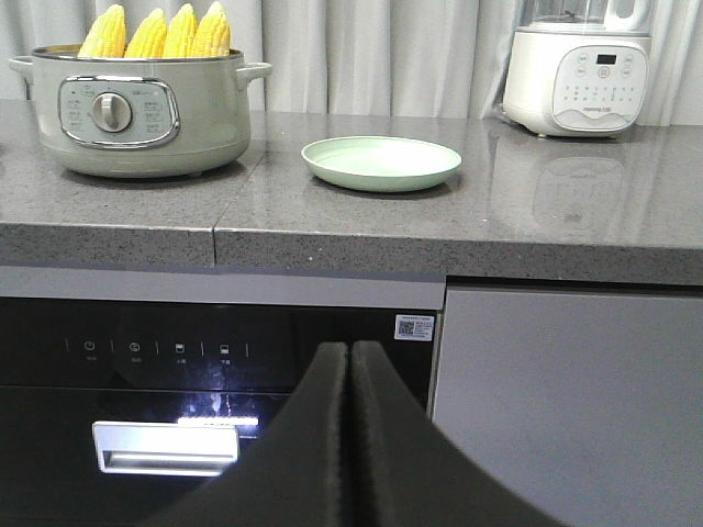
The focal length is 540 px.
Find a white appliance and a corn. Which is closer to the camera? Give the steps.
White appliance: at (579, 65), depth ≈ 85.4 cm
Corn: at (160, 34), depth ≈ 72.9 cm
Compare the depths: 72.9 < 85.4
Closer to the camera: corn
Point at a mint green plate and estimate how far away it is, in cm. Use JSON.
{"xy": [381, 163], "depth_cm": 72.1}
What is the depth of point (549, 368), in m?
0.583
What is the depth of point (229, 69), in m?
0.628
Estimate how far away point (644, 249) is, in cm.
51.5
